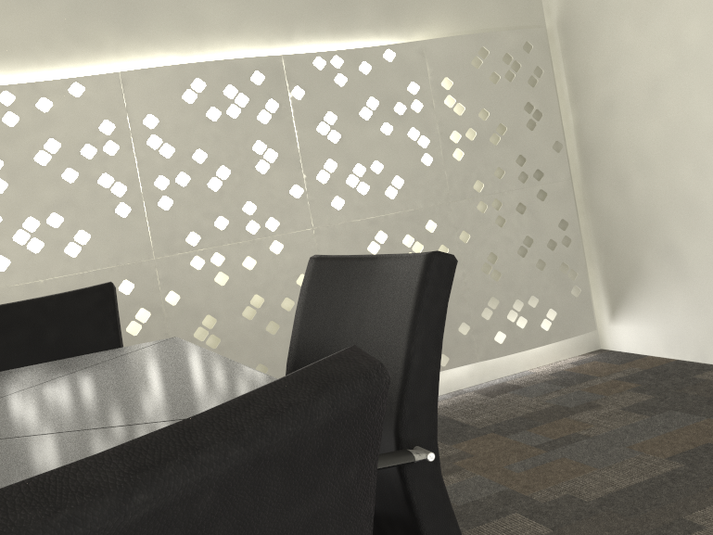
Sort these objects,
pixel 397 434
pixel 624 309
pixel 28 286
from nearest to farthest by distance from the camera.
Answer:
pixel 397 434 < pixel 28 286 < pixel 624 309

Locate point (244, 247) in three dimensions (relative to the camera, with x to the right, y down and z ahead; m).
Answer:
(-0.41, -0.07, 2.96)

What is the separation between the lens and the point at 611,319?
3.56 metres

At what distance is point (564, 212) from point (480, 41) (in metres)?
0.80

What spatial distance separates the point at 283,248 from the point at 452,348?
81cm

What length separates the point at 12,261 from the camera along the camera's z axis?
2620 mm

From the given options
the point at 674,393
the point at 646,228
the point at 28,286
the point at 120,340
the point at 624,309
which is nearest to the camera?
the point at 120,340

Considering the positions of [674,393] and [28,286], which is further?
[674,393]

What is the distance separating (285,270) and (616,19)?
5.25 ft

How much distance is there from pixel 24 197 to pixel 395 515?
204 cm

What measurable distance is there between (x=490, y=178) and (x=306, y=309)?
222 centimetres

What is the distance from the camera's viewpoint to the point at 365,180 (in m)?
3.12

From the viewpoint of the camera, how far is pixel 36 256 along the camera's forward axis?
265 cm

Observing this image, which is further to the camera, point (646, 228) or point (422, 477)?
point (646, 228)

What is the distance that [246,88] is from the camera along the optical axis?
293 cm

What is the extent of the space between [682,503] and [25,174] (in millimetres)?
2142

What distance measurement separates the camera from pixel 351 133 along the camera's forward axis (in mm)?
3109

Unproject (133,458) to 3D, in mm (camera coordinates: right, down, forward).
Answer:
(-87, 74, 320)

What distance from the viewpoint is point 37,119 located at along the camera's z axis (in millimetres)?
2671

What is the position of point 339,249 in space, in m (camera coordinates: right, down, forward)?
(-0.06, -0.07, 3.08)

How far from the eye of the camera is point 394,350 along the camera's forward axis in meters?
1.00

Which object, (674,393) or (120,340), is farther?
(674,393)

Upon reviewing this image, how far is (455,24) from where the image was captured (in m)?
3.37
